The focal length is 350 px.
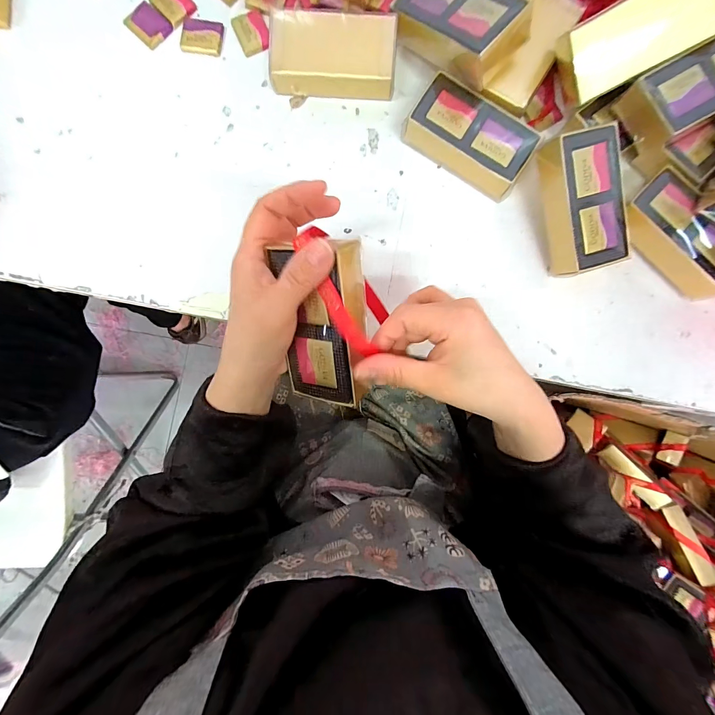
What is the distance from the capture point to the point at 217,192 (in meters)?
0.350

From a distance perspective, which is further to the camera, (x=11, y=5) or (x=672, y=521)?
(x=672, y=521)

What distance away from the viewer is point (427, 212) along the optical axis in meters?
0.347

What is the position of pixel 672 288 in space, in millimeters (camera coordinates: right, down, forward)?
(308, -68, 339)

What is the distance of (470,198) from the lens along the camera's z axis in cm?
34.8

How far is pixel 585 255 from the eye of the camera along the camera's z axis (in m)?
0.308

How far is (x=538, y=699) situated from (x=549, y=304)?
0.962ft

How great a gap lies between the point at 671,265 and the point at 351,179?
0.318m

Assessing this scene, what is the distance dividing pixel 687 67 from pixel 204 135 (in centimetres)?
43.4

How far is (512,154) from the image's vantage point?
0.318m

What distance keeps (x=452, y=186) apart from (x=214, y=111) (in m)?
0.253

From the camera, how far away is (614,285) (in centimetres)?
34.1

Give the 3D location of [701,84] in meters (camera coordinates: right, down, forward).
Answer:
(0.283, -0.225, 0.285)

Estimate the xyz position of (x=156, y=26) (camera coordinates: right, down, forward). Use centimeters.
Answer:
(-20.3, -33.6, 35.1)

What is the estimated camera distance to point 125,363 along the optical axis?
1093 mm

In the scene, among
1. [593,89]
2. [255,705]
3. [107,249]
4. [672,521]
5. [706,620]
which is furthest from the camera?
[672,521]

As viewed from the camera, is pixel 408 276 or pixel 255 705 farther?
pixel 408 276

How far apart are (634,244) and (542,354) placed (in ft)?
0.458

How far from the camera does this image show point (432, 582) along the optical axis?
24.2 centimetres

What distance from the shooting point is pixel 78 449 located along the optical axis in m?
1.083

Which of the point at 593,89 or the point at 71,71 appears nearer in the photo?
the point at 593,89

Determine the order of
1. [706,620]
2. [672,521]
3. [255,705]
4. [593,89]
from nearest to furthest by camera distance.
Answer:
[255,705], [593,89], [706,620], [672,521]

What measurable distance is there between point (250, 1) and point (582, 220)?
0.396 meters
